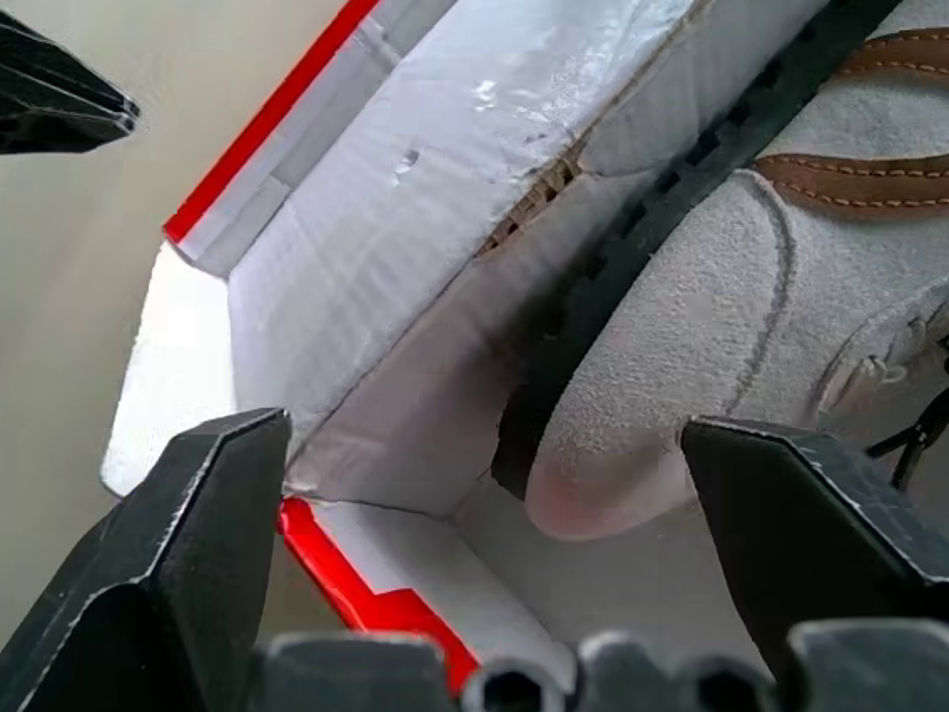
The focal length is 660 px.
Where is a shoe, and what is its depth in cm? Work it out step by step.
Location: (796, 296)
Edges: (699, 205), (879, 388)
Span in pixels = sqrt((879 - 699)^2 + (388 - 205)^2) = 257 px
Real span ≈ 4.3 cm
Depth = focal length * real span / span in pixels = 660 * 4.3 / 257 = 11.0 cm
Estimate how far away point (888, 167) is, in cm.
10.2
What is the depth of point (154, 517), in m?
0.063
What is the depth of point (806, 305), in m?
0.104
